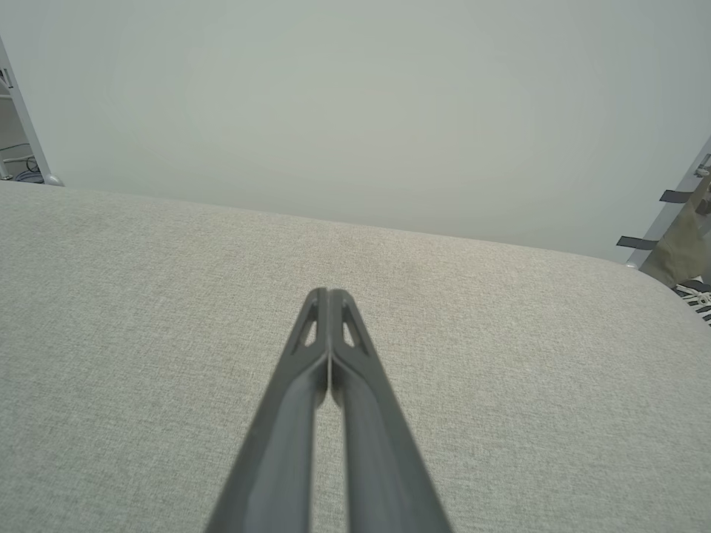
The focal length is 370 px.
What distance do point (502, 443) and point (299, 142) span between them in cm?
53.6

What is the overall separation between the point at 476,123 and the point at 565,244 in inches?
11.35

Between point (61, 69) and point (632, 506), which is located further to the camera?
point (61, 69)

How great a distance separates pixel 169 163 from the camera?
665 mm

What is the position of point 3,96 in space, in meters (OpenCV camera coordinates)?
(-2.141, -1.043, 1.918)

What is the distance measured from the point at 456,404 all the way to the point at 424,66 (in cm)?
47.8

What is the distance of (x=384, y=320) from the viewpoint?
1.029 feet

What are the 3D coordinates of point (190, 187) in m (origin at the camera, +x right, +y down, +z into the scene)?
(-0.329, -0.158, 0.693)

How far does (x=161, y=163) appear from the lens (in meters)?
0.67

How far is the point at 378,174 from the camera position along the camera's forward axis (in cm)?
64.4

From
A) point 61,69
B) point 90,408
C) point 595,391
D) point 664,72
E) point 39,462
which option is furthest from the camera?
point 61,69

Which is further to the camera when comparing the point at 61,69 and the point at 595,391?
the point at 61,69

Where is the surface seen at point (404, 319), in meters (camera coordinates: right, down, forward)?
(0.041, 0.046, 0.318)

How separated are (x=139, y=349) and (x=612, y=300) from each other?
0.45 metres

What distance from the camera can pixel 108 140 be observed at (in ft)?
2.13

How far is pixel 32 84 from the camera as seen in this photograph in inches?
23.39

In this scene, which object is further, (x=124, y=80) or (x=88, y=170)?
(x=88, y=170)

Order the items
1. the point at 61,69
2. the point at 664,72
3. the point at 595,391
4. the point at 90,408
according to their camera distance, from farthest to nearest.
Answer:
the point at 61,69 → the point at 664,72 → the point at 595,391 → the point at 90,408

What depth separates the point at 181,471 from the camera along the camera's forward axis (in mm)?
195

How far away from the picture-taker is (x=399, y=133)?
59.8 centimetres

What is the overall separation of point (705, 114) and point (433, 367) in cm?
59.1

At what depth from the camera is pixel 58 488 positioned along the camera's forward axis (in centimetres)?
17.8

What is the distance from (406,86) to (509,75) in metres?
0.14
